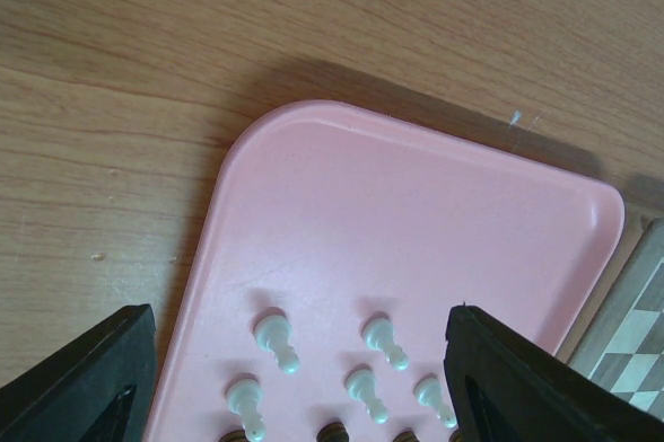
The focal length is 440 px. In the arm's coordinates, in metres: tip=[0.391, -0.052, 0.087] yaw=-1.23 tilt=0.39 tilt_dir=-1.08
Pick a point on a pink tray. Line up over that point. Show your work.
Pink tray: at (351, 213)
Where the gripper would land: (228, 205)
Gap right in the picture ≈ 0.050 m
Gap up in the picture ≈ -0.014 m
Picture right, in the arm's axes = (cos(yaw), sin(yaw)) = (cos(-1.23), sin(-1.23)) = (0.334, -0.942)
Picture up, in the arm's axes = (-sin(yaw), cos(yaw)) = (0.942, 0.334)
Move = gap right × picture right + gap up × picture up = 0.050 × (0.334, -0.942) + (-0.014) × (0.942, 0.334) = (0.004, -0.052) m
New position = tip + move = (0.391, -0.052) + (0.004, -0.052) = (0.395, -0.104) m
Length of the move = √(0.004² + (-0.052)²) = 0.052 m
Lined up before the move (within 0.02 m)? 0.052 ≥ 0.02, so no
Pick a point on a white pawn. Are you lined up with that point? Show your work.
White pawn: at (273, 329)
Where the gripper would land: (228, 205)
Gap right in the picture ≈ 0.015 m
Gap up in the picture ≈ -0.056 m
Picture right, in the arm's axes = (cos(yaw), sin(yaw)) = (cos(-1.23), sin(-1.23)) = (0.334, -0.942)
Picture up, in the arm's axes = (-sin(yaw), cos(yaw)) = (0.942, 0.334)
Move = gap right × picture right + gap up × picture up = 0.015 × (0.334, -0.942) + (-0.056) × (0.942, 0.334) = (-0.048, -0.033) m
New position = tip + move = (0.391, -0.052) + (-0.048, -0.033) = (0.343, -0.085) m
Length of the move = √((-0.048)² + (-0.033)²) = 0.058 m
Lined up (within 0.02 m)? 0.058 ≥ 0.02, so no
